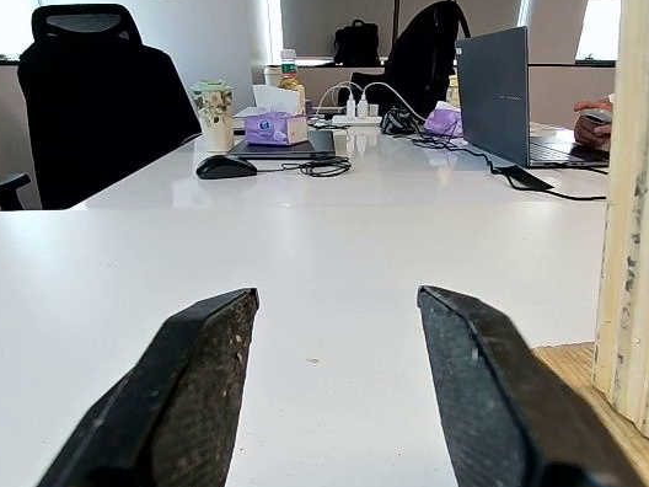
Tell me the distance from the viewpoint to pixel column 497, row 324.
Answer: 7.1 cm
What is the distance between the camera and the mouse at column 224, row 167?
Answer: 67.1 cm
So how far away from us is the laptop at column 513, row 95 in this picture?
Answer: 71.7 cm
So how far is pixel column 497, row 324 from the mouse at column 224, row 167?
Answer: 65.2 cm
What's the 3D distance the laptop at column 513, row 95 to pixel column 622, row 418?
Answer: 68.7 cm
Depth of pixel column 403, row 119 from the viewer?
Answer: 113.1 cm
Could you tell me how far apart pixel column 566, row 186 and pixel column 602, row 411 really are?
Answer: 53.4 cm
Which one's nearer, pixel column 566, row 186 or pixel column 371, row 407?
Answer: pixel column 371, row 407
